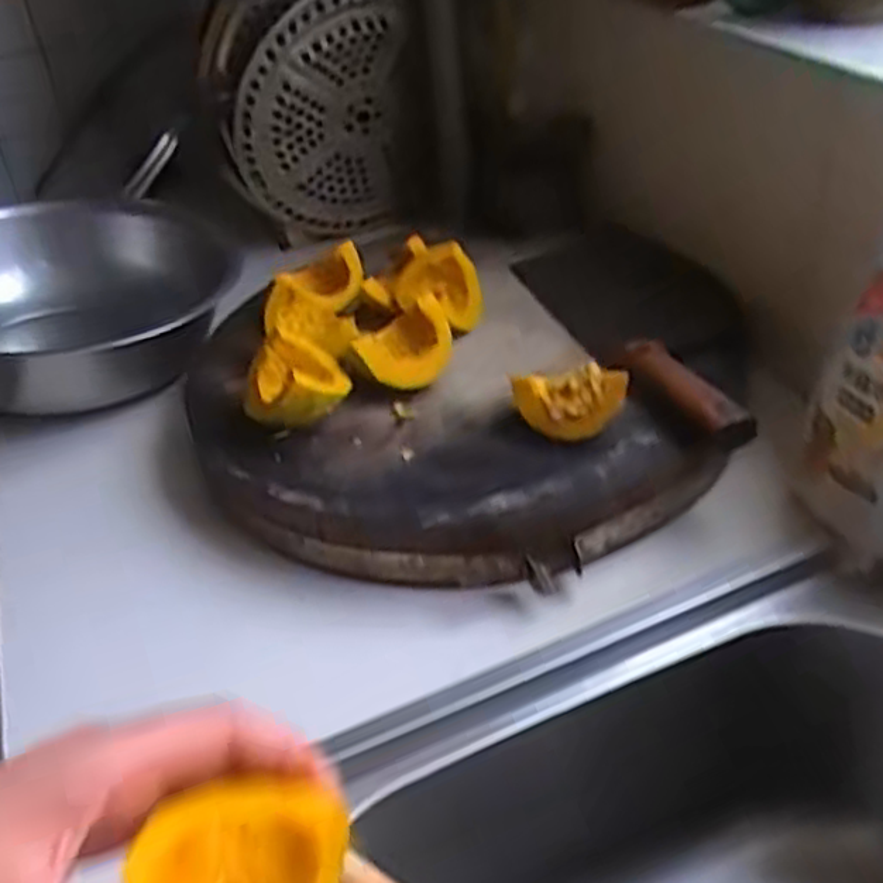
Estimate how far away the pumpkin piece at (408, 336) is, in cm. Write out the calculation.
Opposite edges: (363, 372), (447, 318)
Real size ≈ 6.8 cm
Apparent size = sqrt((447 - 363)^2 + (372 - 318)^2) = 100 px
Focal length ≈ 920 px
Depth = focal length * real size / apparent size = 920 * 6.8 / 100 = 62.6 cm
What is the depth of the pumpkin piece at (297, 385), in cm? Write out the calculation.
Opposite edges: (245, 386), (352, 386)
Real size ≈ 6.9 cm
Apparent size = 352 - 245 = 107 px
Depth = focal length * real size / apparent size = 920 * 6.9 / 107 = 59.3 cm
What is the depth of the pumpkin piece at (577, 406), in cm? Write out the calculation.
Opposite edges: (513, 401), (628, 378)
Real size ≈ 7.1 cm
Apparent size = sqrt((628 - 513)^2 + (401 - 378)^2) = 117 px
Depth = focal length * real size / apparent size = 920 * 7.1 / 117 = 55.8 cm
